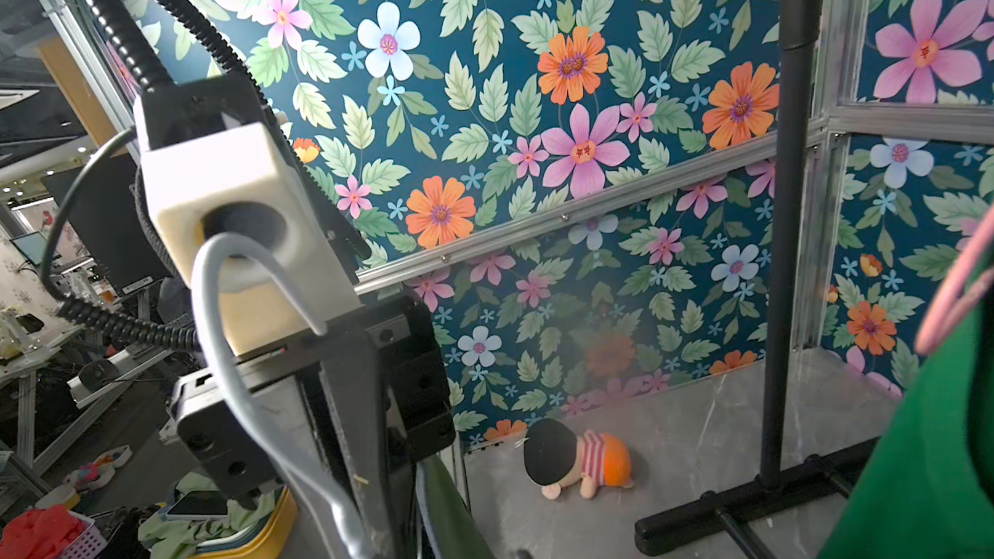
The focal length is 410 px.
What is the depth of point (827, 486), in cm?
57.2
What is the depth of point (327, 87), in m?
0.622
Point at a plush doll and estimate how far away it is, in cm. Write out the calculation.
Pixel: (563, 457)
Endpoints: (524, 459), (630, 459)
Span in pixels = 630 − 524 = 106 px
Physical span ≈ 16.8 cm
Distance = focal length × physical span ÷ span in pixels = 410 × 16.8 ÷ 106 = 65.0 cm
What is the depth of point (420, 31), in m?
0.595
